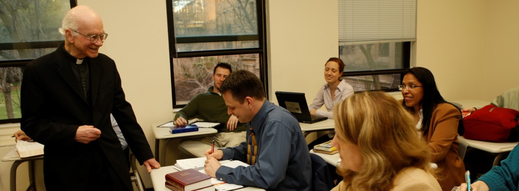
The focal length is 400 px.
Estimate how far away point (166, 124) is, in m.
3.89
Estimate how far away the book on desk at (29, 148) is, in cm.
296.7
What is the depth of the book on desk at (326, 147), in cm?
278.1
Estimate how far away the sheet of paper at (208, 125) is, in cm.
388.0
